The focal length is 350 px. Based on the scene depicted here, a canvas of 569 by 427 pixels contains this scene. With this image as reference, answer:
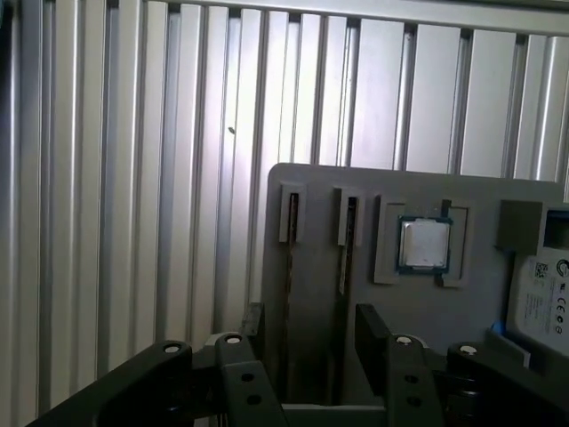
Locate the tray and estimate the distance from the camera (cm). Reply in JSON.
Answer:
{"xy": [312, 191], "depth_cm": 23.2}

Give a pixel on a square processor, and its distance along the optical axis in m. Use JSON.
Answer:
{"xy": [424, 243], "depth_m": 0.227}

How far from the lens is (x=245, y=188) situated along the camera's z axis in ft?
0.787

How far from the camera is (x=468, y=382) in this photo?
0.099m

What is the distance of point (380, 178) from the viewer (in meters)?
0.234

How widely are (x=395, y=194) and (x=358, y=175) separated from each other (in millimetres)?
27

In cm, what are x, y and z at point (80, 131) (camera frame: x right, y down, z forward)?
(-13.7, -5.8, 23.3)

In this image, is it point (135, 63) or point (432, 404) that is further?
point (135, 63)

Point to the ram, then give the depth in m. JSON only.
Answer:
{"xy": [290, 258], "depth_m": 0.233}

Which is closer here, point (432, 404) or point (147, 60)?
point (432, 404)

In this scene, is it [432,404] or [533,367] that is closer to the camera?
[432,404]

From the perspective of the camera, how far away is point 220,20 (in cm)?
23.0

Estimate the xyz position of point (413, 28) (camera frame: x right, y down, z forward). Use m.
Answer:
(0.087, -0.129, 0.236)

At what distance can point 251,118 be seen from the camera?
0.776 feet

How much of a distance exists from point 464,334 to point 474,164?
119 mm

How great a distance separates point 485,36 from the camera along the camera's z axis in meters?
0.238

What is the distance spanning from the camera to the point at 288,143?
0.783ft

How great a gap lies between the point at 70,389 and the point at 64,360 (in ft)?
0.068

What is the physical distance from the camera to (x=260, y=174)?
0.786 feet

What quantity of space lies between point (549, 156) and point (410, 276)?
5.21 inches
